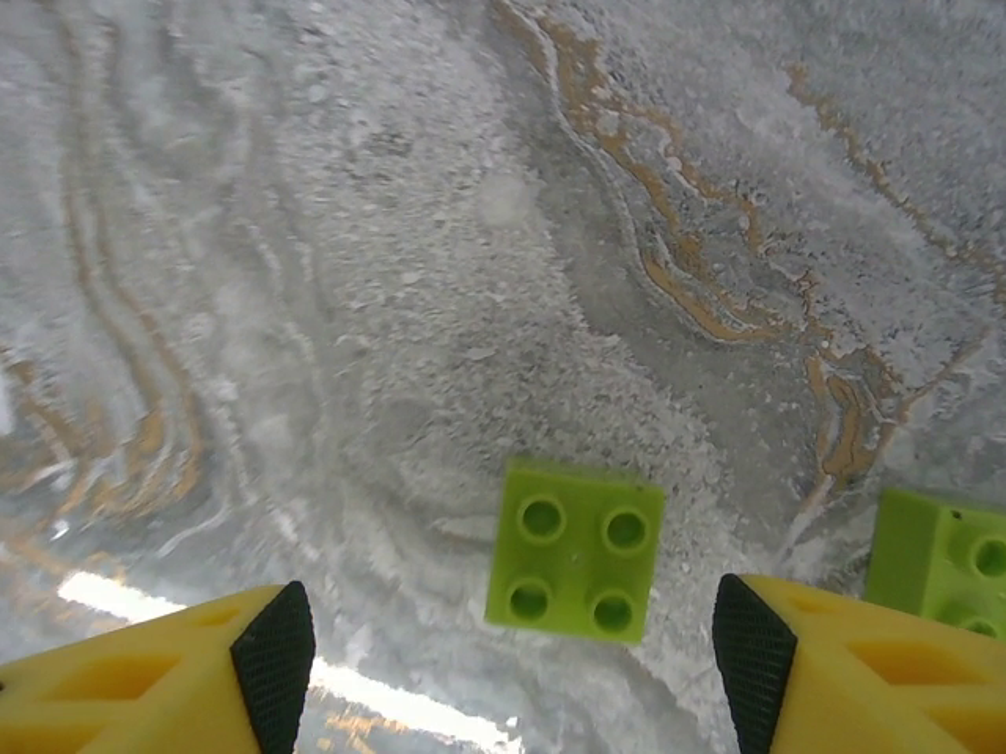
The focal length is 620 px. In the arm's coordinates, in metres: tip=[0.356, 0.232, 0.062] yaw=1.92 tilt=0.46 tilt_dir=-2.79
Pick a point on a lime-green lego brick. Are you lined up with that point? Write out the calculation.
Lime-green lego brick: at (577, 533)
Where the gripper would land: (511, 561)
Error right in the picture: about 0.013 m
Error up in the picture: about 0.006 m
Picture right, in the arm's axes = (cos(yaw), sin(yaw)) = (cos(1.92), sin(1.92)) = (-0.342, 0.940)
Picture up, in the arm's axes = (-sin(yaw), cos(yaw)) = (-0.940, -0.342)
Move = error right * picture right + error up * picture up = 0.013 * (-0.342, 0.940) + 0.006 * (-0.940, -0.342) = (-0.010, 0.010) m
Goal = tip + move = (0.356, 0.232) + (-0.010, 0.010) = (0.346, 0.242) m
Distance to move = sqrt((-0.010)^2 + 0.010^2) = 0.014 m
Lined up (within 0.02 m)? 0.014 < 0.02, so yes
